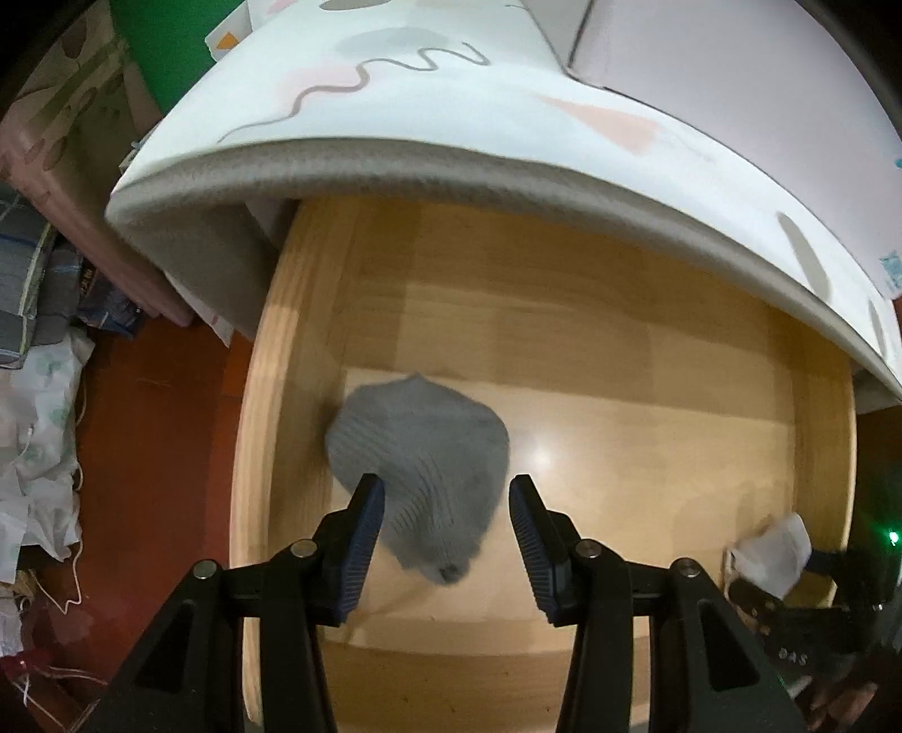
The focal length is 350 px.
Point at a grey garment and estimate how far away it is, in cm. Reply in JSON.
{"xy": [437, 446], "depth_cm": 13.7}
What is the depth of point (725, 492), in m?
0.187
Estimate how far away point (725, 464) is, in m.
0.191
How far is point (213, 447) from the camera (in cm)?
47.4
